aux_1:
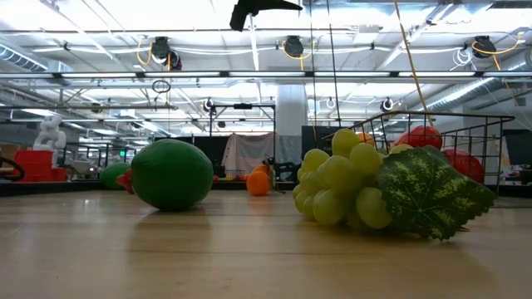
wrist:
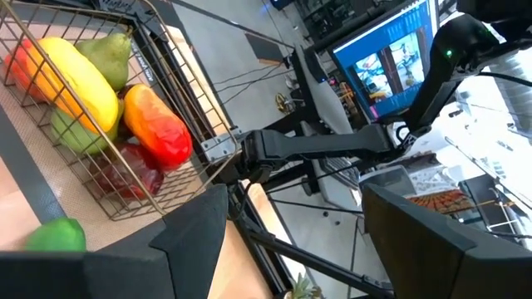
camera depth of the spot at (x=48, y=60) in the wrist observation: 24 centimetres
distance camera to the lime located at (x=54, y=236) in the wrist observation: 26 centimetres
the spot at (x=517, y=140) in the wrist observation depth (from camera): 382 centimetres
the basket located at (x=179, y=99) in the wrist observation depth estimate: 56 centimetres
